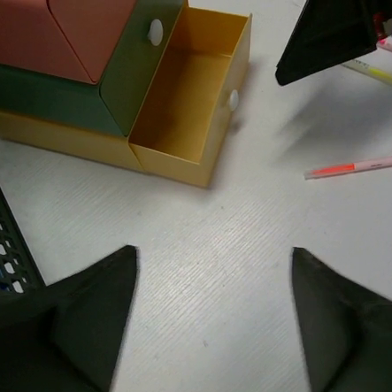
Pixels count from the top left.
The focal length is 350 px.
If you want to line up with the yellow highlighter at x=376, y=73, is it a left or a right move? Easy: right.
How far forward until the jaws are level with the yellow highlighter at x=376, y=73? That'd be 12 inches.
